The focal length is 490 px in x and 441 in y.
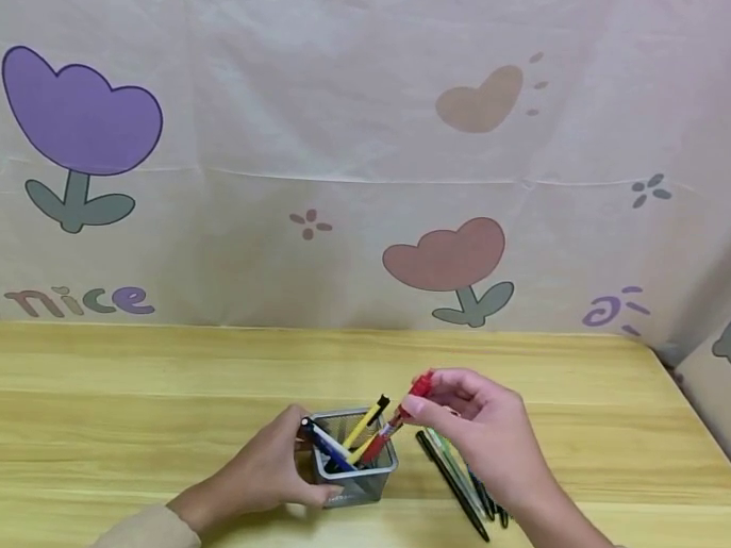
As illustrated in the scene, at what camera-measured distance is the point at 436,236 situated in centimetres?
61.3

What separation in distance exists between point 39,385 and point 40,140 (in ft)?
1.154

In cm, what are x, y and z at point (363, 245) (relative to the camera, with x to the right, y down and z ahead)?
(-0.3, -3.7, 60.8)

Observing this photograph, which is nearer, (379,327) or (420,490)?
(420,490)

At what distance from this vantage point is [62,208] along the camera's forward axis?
51.9cm

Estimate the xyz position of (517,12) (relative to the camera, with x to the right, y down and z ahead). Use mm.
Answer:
(120, -234, 430)

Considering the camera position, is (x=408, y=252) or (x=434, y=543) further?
(x=408, y=252)

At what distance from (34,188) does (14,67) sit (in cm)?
14.3

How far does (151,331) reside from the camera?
0.685 m

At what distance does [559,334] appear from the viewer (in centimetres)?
79.1

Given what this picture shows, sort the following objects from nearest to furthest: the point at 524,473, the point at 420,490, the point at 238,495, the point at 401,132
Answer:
the point at 524,473
the point at 238,495
the point at 401,132
the point at 420,490

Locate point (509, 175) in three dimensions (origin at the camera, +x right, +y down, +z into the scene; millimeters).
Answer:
(152, -116, 562)

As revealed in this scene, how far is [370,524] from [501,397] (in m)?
0.233

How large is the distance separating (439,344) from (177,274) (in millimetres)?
393

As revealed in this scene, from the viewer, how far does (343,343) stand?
729mm

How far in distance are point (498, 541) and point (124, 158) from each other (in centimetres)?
58.3

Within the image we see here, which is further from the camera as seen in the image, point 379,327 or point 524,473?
point 379,327

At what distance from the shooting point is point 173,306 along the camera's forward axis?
67.7 centimetres

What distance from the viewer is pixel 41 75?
16.15 inches

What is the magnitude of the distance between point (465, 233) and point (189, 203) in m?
0.325

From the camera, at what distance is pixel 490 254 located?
0.651m

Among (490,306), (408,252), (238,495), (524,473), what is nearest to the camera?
(524,473)

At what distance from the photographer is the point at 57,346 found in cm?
64.3
